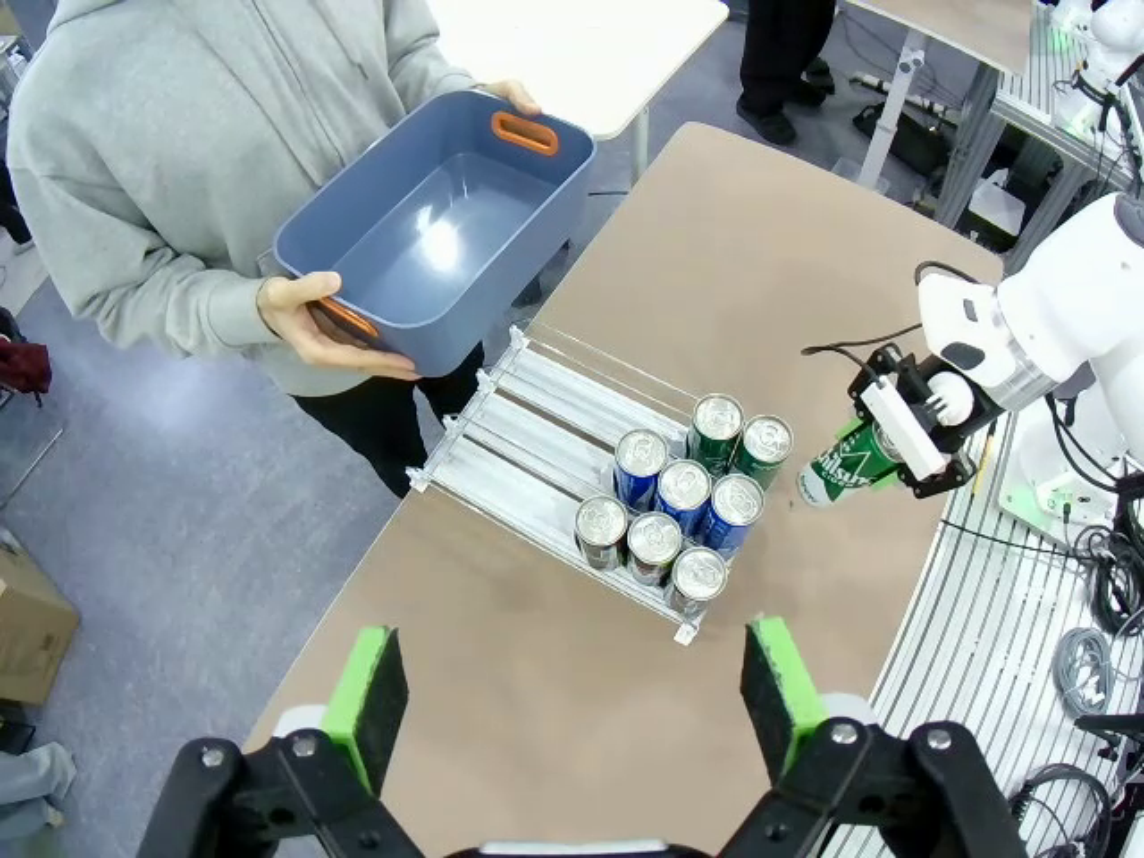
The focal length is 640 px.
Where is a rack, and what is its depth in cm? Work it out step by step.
Location: (529, 447)
Opposite edges: (551, 555), (654, 379)
Span in the image = sqrt((654 - 551)**2 + (555 - 379)**2) = 204 px
Physical span ~ 25.7 cm
Distance from the camera = focal length * physical span / span in the image = 640 * 25.7 / 204 = 80.6 cm
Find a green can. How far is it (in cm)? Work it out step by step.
Location: (717, 420)
Opposite edges: (690, 427), (738, 441)
Span in the image = sqrt((738 - 690)**2 + (441 - 427)**2) = 50 px
Physical span ~ 5.0 cm
Distance from the camera = focal length * physical span / span in the image = 640 * 5.0 / 50 = 64.0 cm
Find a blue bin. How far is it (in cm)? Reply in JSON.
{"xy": [438, 224], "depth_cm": 63.9}
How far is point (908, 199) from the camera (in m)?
2.121
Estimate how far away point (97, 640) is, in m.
1.560
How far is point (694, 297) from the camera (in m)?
0.860
